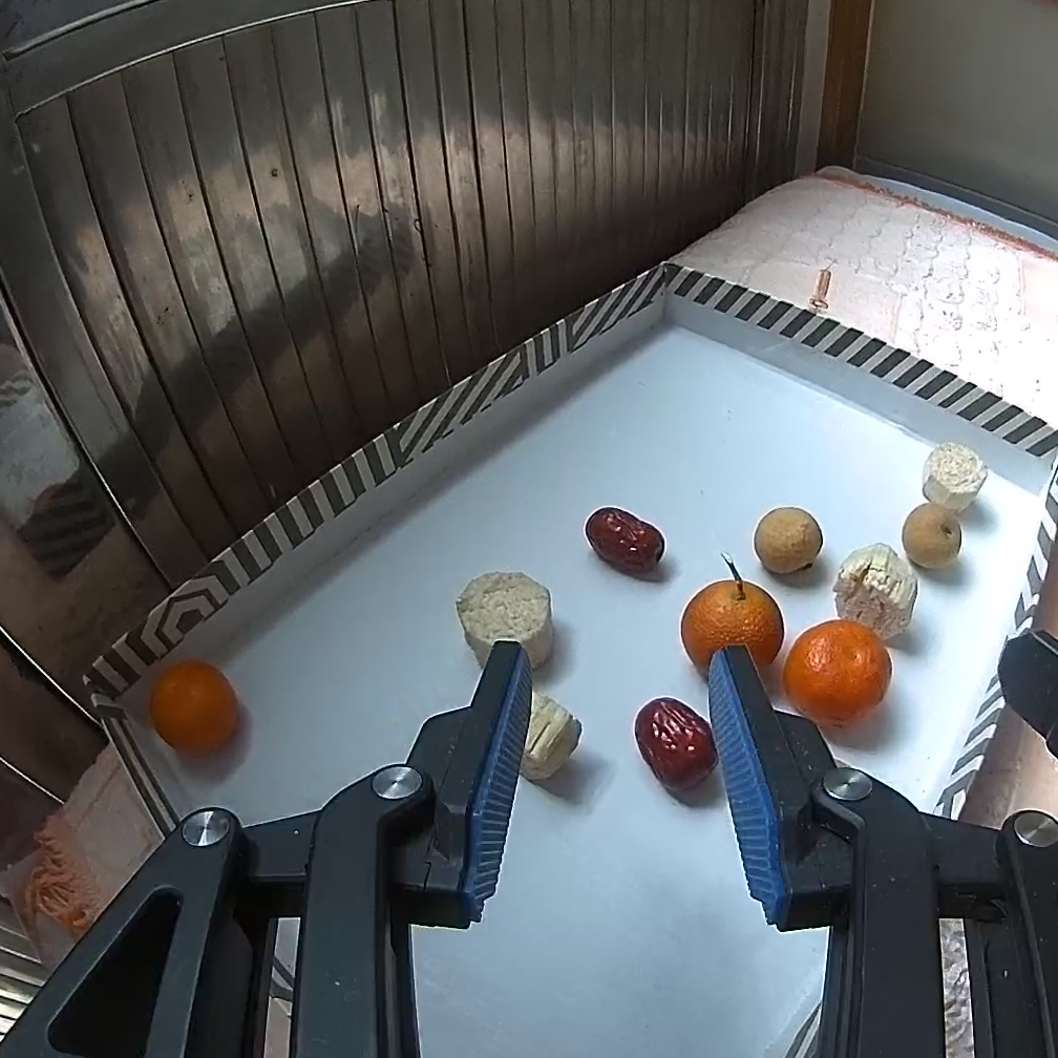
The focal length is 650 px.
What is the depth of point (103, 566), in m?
0.20
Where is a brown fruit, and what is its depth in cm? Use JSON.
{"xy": [930, 528], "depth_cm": 21.8}
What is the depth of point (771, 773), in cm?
8.0
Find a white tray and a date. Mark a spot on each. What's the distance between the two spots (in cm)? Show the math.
White tray: pixel (621, 1016), depth ≈ 13.0 cm
Date: pixel (621, 537), depth ≈ 22.3 cm
Gap in the image plane ≈ 12.1 cm
Depth gap = 22.3 − 13.0 = 9.3 cm
Distance = √(gap in the image plane² + depth gap²) = √(12.1² + 9.3²) = 15.3 cm
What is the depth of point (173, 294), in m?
0.20
